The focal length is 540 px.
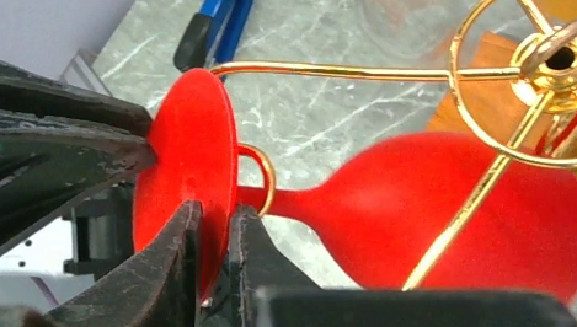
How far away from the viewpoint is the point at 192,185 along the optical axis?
159mm

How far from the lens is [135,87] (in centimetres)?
65.3

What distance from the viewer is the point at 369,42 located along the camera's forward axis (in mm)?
515

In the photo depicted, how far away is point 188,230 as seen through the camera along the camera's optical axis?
0.119 m

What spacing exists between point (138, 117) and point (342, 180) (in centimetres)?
7.7

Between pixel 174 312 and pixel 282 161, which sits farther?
pixel 282 161

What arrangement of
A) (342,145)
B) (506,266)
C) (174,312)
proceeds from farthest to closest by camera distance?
(342,145) → (506,266) → (174,312)

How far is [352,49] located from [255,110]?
120 mm

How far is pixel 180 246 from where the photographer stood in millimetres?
107

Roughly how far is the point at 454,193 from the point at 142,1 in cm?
57.6

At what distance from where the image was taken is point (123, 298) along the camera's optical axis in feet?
0.260

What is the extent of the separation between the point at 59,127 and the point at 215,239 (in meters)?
0.060

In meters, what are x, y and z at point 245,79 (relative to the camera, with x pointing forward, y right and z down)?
(0.578, -0.048, -0.092)

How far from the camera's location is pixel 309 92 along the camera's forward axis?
54.2 cm

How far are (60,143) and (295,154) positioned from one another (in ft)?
1.288

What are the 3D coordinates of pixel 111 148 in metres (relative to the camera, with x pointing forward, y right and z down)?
(0.166, -0.057, -0.005)

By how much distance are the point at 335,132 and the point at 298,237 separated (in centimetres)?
11.1

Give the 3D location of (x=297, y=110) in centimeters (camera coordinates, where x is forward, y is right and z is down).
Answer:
(54.6, 0.7, -5.5)

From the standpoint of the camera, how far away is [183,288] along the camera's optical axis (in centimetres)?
10.6

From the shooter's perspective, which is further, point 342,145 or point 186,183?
point 342,145

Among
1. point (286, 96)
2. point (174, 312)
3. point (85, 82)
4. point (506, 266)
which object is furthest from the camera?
point (85, 82)

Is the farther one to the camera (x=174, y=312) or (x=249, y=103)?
(x=249, y=103)

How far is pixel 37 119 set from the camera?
0.156 m
